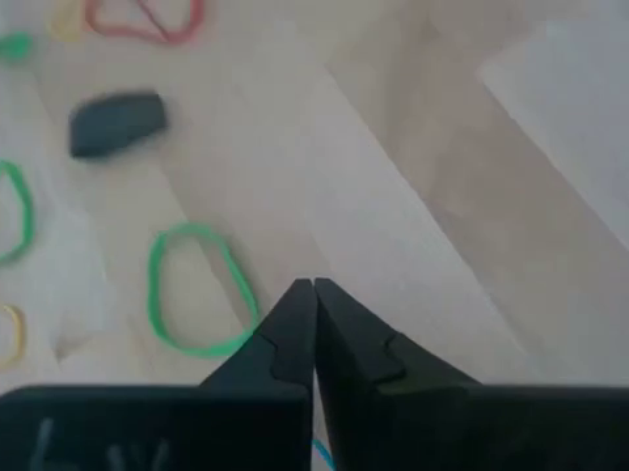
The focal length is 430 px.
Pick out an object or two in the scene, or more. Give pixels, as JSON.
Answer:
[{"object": "green band", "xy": [198, 291]}]

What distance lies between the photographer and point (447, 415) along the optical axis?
1.74 inches

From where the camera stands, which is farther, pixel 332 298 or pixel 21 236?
pixel 21 236

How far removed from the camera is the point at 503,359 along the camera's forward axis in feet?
0.53

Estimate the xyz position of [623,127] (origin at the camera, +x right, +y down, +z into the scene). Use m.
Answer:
(0.113, -0.040, 0.168)

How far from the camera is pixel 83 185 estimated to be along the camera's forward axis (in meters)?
0.21

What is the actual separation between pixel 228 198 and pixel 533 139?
5.06 inches

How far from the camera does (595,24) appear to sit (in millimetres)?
177

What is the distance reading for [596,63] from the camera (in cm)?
17.4

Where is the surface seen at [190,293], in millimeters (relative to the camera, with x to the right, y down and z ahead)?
(-57, 27, 191)

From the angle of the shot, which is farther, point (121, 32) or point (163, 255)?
point (121, 32)

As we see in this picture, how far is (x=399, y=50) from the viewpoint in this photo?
192 mm

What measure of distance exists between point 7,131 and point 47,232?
74 millimetres

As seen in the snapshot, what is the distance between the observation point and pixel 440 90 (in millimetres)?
185

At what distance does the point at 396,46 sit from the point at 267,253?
108 millimetres

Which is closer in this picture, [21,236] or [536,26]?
[536,26]

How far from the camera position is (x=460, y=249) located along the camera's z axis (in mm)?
172

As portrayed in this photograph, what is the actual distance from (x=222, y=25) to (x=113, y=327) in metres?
0.16
